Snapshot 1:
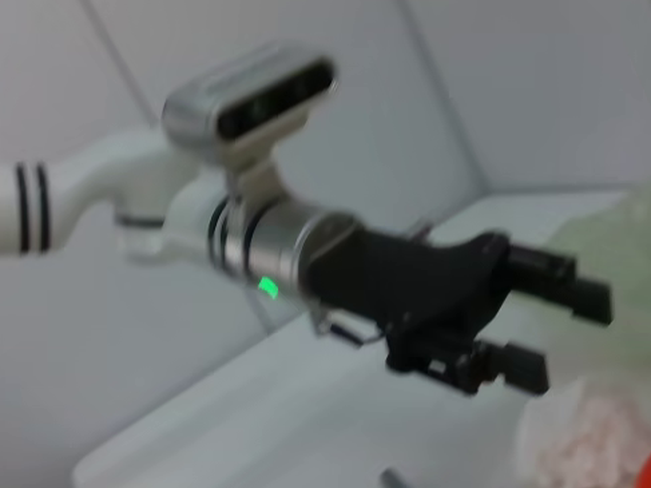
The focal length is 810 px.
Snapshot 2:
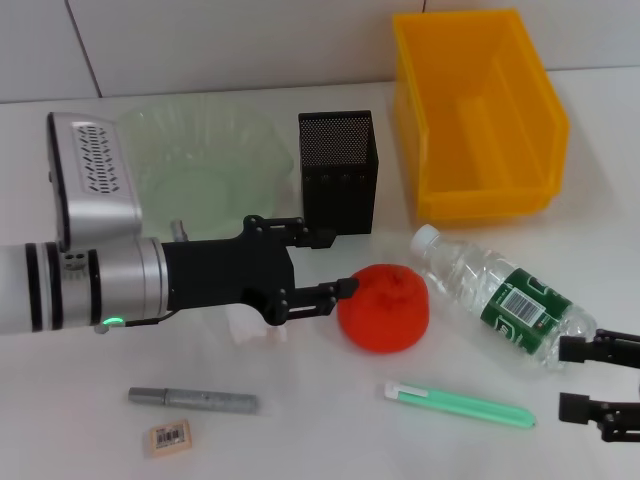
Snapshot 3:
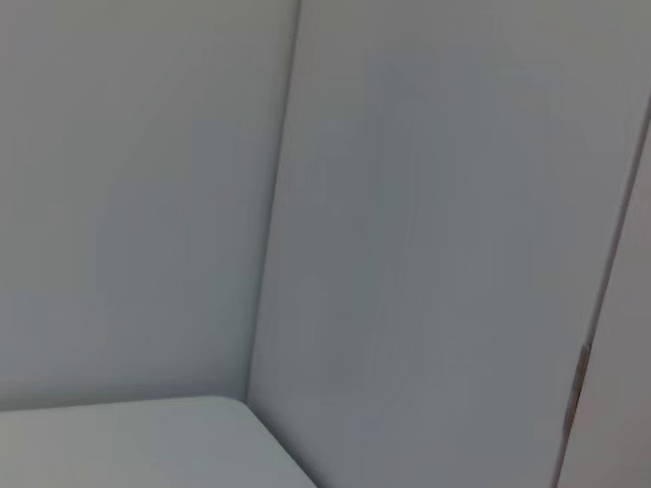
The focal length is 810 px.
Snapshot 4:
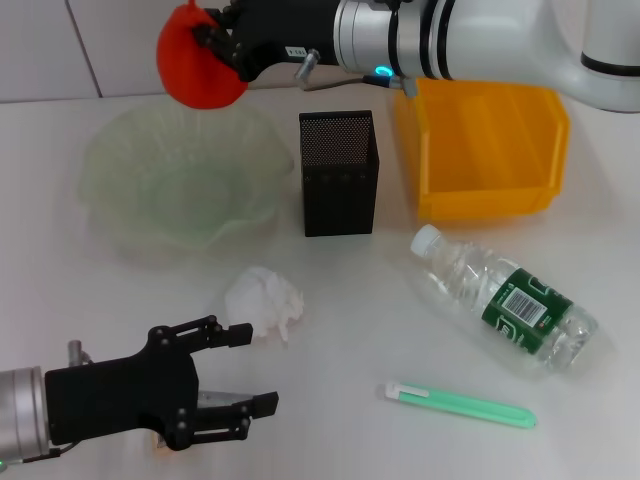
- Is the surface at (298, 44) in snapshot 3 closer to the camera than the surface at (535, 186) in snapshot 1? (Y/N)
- Y
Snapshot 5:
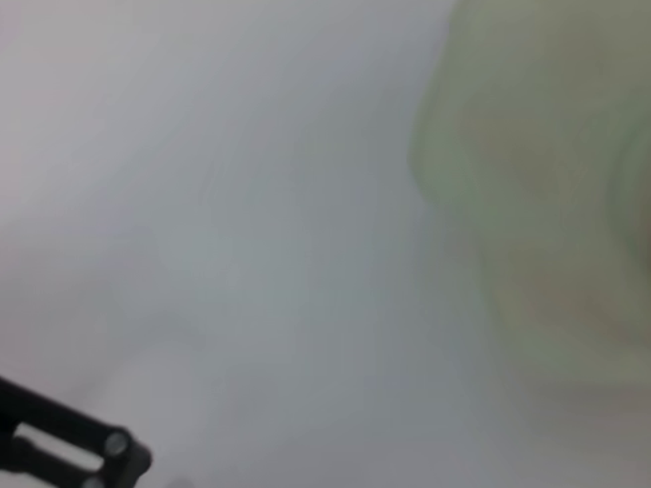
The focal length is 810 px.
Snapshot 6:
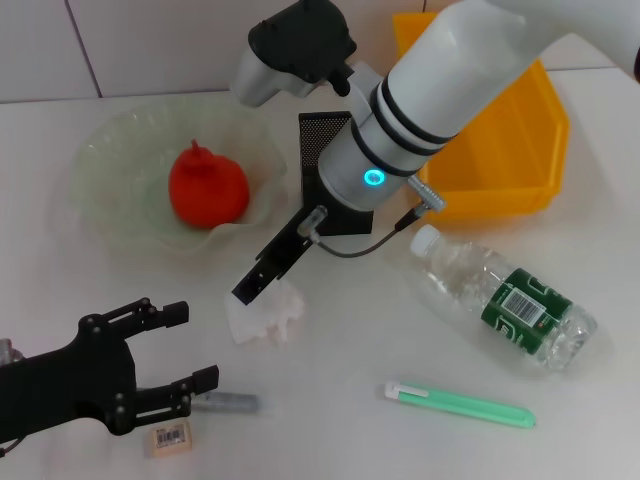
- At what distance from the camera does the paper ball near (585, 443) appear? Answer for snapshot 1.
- approx. 0.408 m
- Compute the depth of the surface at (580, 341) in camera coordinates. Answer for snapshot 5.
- approx. 0.272 m
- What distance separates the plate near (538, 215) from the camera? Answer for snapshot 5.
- approx. 0.297 m
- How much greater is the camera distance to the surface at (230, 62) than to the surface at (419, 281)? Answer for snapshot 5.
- approx. 0.086 m
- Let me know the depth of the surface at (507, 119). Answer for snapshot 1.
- approx. 0.943 m
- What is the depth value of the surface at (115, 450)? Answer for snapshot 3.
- approx. 0.630 m
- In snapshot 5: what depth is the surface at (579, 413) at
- approx. 0.261 m
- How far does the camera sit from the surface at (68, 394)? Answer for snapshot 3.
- approx. 0.698 m
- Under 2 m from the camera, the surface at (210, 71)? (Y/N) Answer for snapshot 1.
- Y
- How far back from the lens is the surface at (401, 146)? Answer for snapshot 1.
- approx. 1.031 m
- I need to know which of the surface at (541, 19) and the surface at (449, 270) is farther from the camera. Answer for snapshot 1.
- the surface at (541, 19)
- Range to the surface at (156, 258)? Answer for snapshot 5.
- approx. 0.346 m
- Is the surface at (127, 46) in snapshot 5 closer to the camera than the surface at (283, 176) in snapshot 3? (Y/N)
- Y
